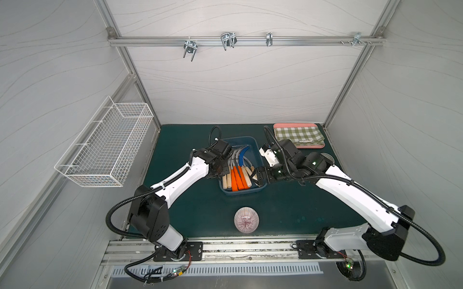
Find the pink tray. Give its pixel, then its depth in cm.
(276, 126), 124.8 cm
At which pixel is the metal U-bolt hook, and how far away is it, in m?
(228, 39), 0.784 m
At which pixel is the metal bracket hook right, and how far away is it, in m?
(357, 37), 0.780 m
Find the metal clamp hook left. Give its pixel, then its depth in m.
(190, 46), 0.811 m
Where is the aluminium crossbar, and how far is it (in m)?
(366, 40), 0.812 m
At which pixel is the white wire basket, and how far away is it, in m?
(103, 154), 0.692 m
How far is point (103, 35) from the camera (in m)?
0.756
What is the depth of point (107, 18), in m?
0.745
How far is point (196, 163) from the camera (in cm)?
56.3
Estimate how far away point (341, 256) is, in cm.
73.7
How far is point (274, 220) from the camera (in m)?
0.841
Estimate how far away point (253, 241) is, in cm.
78.5
